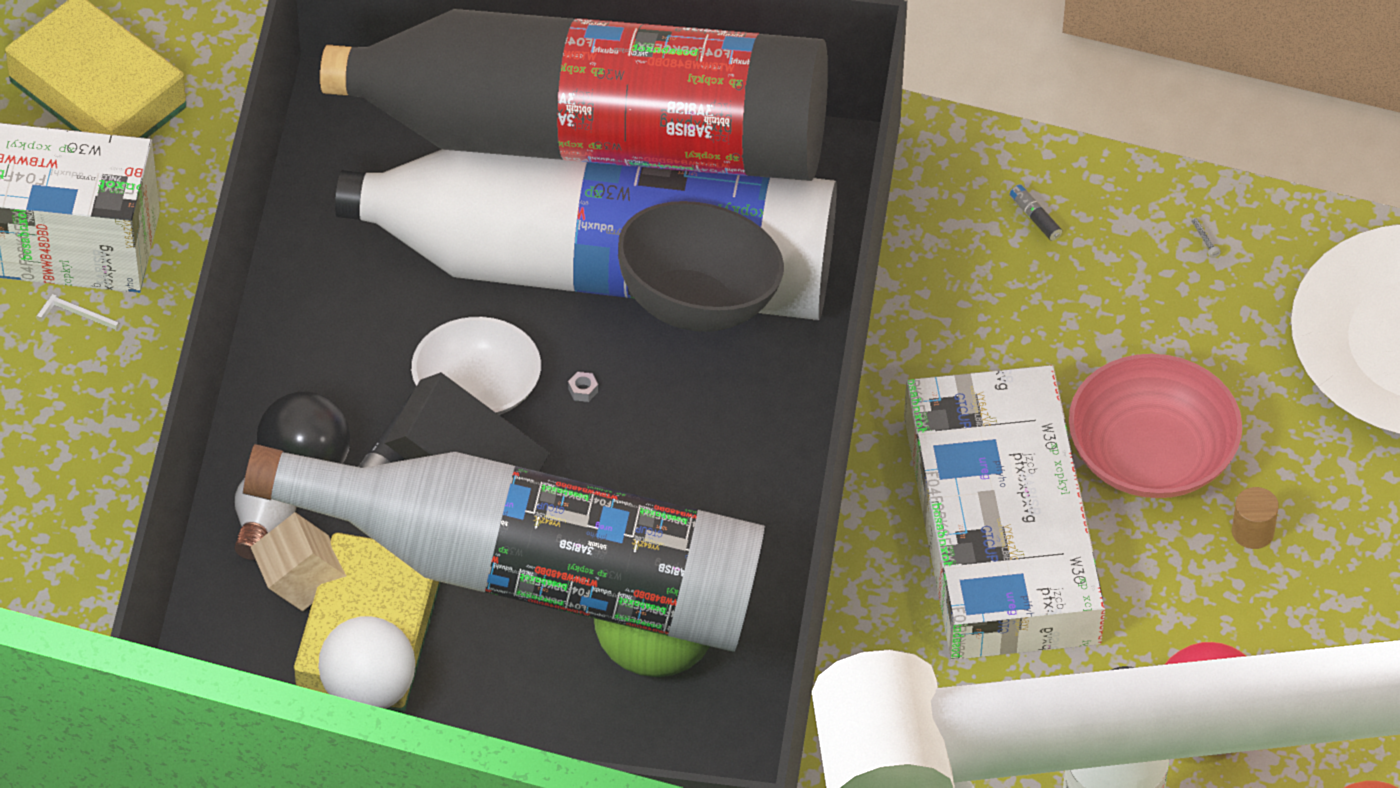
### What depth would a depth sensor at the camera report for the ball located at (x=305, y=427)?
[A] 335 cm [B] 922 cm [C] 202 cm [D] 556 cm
A

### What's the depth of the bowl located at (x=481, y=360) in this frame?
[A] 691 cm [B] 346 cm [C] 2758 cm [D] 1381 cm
B

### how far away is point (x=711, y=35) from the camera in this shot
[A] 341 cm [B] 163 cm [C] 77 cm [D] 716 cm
A

